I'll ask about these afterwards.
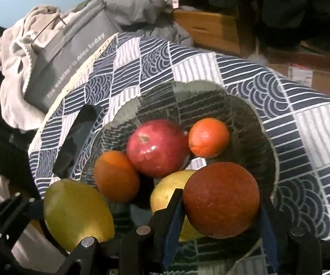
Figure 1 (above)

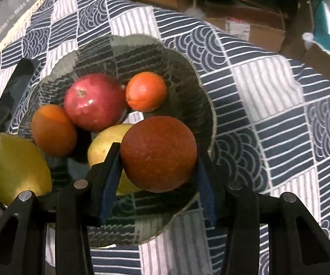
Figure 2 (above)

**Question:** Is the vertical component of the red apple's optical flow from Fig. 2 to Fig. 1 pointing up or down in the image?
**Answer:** Down

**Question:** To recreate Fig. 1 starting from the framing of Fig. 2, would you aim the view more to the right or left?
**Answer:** Left

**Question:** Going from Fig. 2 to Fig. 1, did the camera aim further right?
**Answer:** No

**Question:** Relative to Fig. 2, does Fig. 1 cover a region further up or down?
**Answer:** Up

